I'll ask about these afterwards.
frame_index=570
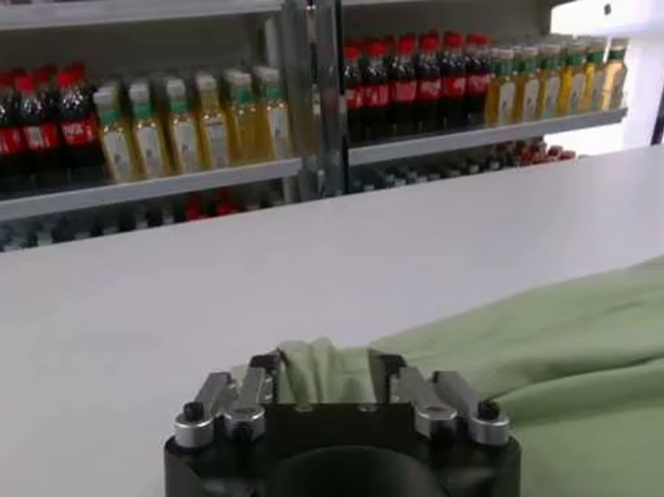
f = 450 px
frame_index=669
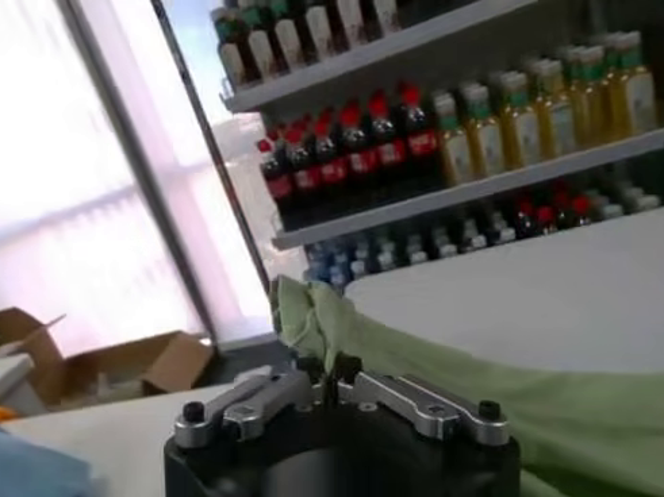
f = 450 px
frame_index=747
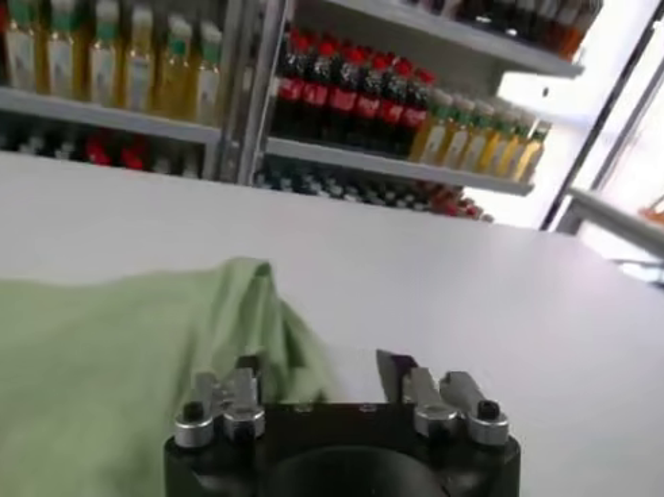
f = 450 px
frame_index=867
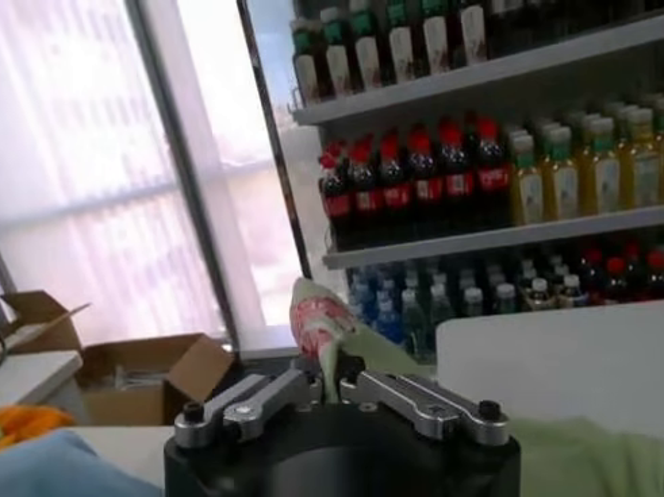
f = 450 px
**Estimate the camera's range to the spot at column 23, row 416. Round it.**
49 cm

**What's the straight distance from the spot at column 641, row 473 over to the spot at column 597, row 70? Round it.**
118 cm

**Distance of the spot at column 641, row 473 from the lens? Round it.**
31 cm

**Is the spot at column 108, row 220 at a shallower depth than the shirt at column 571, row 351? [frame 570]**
No

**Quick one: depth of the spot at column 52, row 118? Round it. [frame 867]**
185 cm

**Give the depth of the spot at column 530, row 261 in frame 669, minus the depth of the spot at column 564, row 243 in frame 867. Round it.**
-70 cm

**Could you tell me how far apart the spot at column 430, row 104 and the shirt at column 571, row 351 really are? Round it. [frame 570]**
99 cm

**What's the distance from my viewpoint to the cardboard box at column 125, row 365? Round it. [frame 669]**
211 cm

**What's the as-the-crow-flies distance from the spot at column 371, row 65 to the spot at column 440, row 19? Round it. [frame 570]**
50 cm

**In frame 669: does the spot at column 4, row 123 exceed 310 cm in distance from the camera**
No

